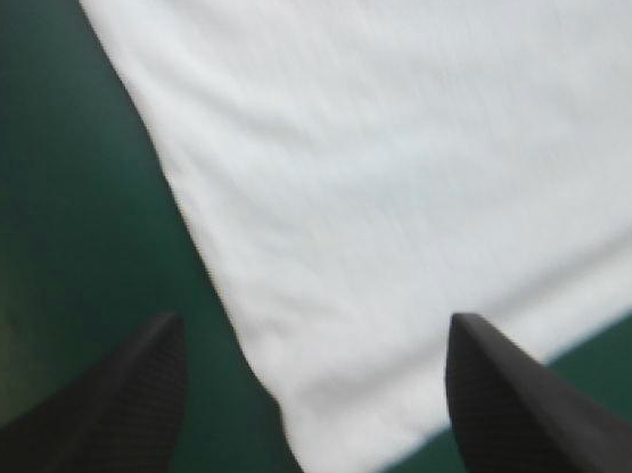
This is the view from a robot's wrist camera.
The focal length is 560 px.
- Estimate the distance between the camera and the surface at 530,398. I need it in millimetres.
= 85
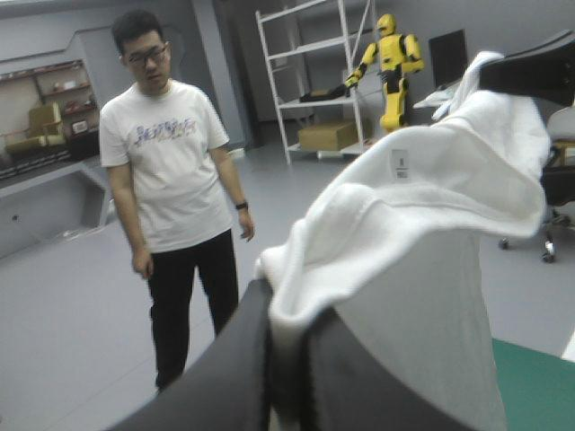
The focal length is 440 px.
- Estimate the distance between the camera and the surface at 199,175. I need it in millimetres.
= 1753
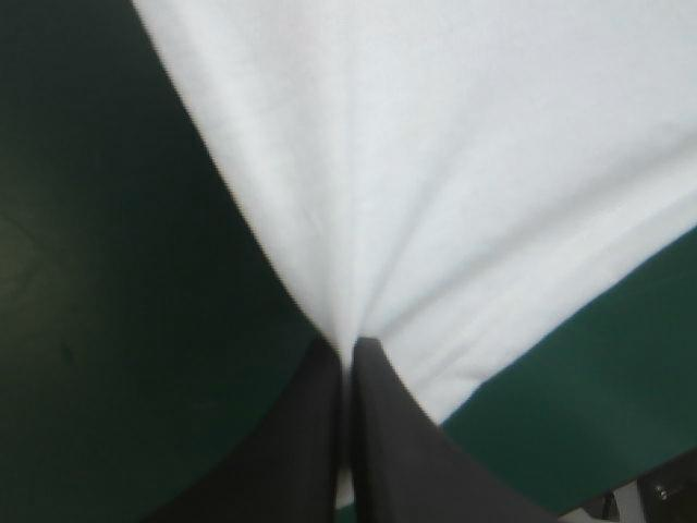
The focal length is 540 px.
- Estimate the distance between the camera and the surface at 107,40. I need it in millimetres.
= 161
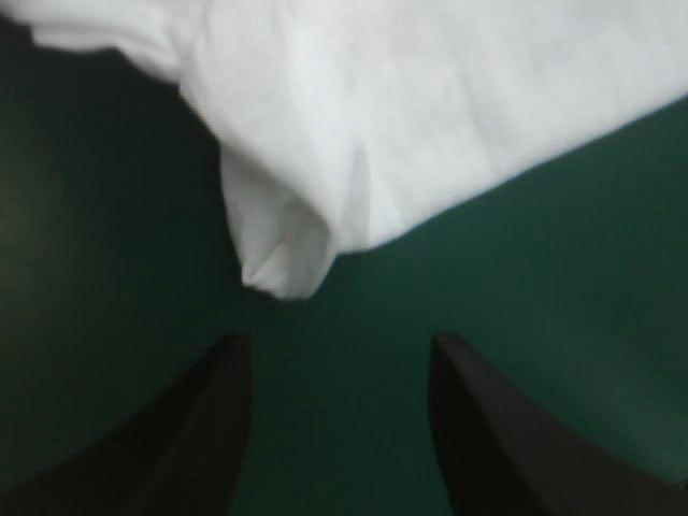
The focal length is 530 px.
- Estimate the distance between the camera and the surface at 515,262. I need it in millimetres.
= 174
